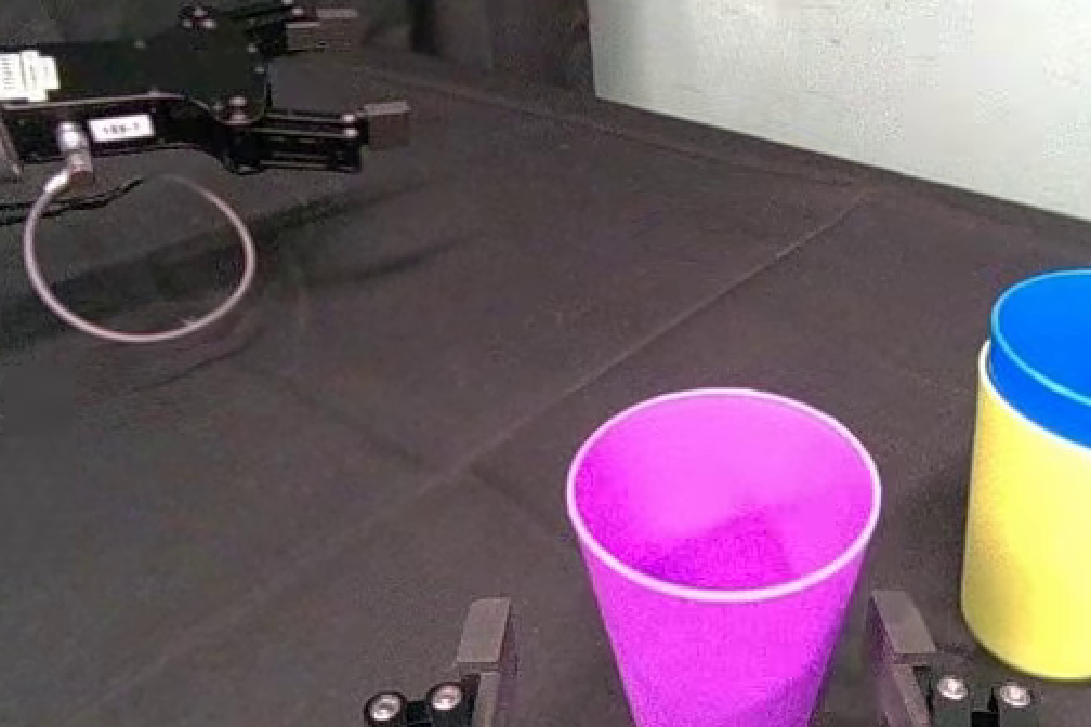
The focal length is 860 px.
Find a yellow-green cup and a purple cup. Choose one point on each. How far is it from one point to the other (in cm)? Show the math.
Yellow-green cup: at (1083, 535), depth ≈ 18.7 cm
Purple cup: at (721, 507), depth ≈ 21.6 cm
Gap across the image ≈ 7.7 cm
Depth gap = 21.6 - 18.7 = 2.9 cm
Total distance = sqrt(gap across the image^2 + depth gap^2) = sqrt(7.7^2 + 2.9^2) = 8.2 cm
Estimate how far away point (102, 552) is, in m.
0.283
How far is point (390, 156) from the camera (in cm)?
57.6
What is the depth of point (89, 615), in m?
0.262
